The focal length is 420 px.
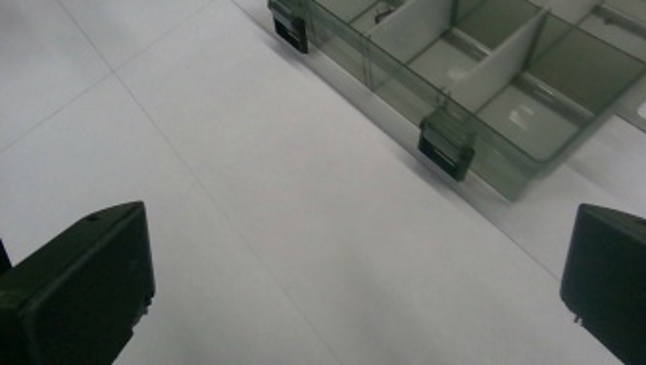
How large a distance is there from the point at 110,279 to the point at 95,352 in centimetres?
1.2

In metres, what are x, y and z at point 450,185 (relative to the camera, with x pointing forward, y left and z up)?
(0.202, -0.061, -0.001)

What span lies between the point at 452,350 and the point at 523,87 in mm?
137

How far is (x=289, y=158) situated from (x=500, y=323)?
0.128 metres

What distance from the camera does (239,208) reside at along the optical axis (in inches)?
8.52

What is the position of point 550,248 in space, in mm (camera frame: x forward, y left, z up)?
(182, -99, -29)

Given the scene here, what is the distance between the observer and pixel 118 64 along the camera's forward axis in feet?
0.914

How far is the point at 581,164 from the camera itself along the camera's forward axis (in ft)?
0.644

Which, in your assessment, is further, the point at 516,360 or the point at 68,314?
the point at 516,360

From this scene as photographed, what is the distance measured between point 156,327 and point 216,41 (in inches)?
7.02

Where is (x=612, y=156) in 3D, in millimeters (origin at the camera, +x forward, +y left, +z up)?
(196, -135, 12)

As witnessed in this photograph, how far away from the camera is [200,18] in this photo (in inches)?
11.19

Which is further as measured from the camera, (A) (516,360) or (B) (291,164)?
(B) (291,164)

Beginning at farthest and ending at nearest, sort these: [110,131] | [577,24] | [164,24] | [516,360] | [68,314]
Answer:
[164,24] > [110,131] > [577,24] > [516,360] > [68,314]

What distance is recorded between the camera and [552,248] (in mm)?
182

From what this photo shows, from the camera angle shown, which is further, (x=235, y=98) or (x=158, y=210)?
(x=235, y=98)

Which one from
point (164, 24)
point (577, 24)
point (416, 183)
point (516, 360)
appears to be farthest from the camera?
point (164, 24)

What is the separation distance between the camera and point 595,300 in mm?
84

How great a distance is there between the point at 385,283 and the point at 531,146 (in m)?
0.097

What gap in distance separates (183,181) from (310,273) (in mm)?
90

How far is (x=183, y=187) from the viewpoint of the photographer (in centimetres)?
22.8

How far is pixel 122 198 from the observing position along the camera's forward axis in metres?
0.231

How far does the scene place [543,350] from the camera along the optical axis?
0.165 meters
